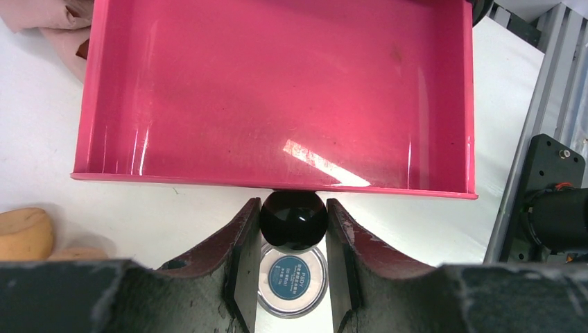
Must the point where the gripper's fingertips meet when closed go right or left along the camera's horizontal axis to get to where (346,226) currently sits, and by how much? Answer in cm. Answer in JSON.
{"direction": "right", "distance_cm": 1.9}

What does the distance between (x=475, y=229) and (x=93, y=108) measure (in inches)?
13.54

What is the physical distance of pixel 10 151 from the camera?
0.238 metres

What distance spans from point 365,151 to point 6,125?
0.934ft

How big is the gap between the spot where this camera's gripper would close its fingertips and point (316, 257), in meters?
0.117

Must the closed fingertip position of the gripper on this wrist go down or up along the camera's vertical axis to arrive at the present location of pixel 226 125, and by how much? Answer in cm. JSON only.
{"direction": "up", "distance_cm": 4.1}

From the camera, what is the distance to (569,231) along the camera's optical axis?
10.90 inches

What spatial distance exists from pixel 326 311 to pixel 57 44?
299 mm

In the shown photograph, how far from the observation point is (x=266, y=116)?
0.164 m

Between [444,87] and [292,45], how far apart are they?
0.087m

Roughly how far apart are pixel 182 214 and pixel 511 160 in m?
0.358

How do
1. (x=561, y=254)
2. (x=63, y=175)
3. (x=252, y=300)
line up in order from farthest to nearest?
1. (x=561, y=254)
2. (x=63, y=175)
3. (x=252, y=300)

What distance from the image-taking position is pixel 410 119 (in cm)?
17.5

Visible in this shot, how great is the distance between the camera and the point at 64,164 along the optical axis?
0.244 m

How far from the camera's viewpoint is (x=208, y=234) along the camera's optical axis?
0.258 metres

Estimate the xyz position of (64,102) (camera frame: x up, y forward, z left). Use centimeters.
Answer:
(5.6, 25.3, 20.0)

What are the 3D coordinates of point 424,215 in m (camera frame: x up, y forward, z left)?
(-0.049, 0.305, -0.128)

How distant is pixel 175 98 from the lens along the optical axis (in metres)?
0.156

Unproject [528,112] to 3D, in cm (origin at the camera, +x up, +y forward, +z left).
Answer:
(6.7, 36.1, -28.0)

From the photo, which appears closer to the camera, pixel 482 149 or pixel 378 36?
pixel 378 36

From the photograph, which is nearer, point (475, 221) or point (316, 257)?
point (316, 257)

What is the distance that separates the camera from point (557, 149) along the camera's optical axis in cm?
34.7

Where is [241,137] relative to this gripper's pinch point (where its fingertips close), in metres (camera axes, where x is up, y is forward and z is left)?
(0.034, 0.011, 0.029)

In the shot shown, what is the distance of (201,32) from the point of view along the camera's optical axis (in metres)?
0.160

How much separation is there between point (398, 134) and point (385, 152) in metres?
0.013

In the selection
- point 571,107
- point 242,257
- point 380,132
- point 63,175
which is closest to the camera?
point 242,257

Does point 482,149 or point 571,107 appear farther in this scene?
point 571,107
